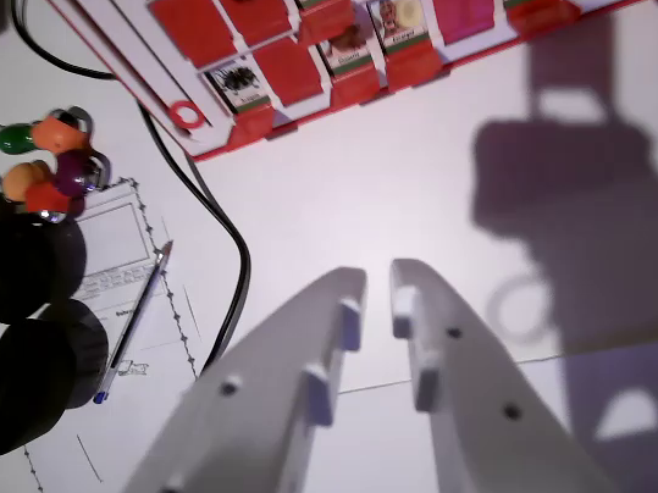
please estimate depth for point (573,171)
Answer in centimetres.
22.4 centimetres

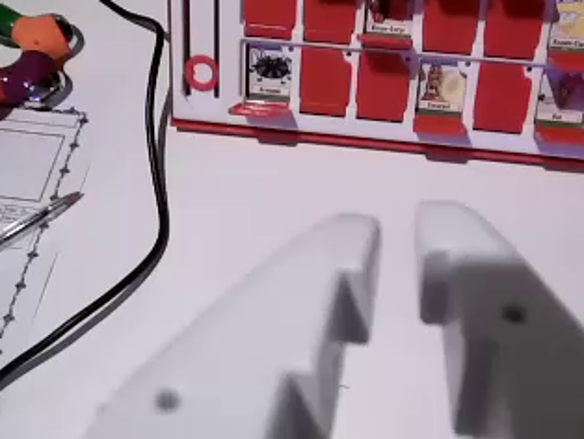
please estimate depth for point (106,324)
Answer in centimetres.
33.2 centimetres

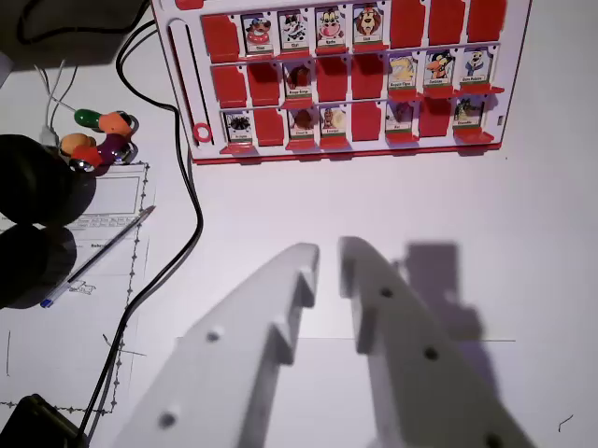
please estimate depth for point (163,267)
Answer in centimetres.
32.0 centimetres

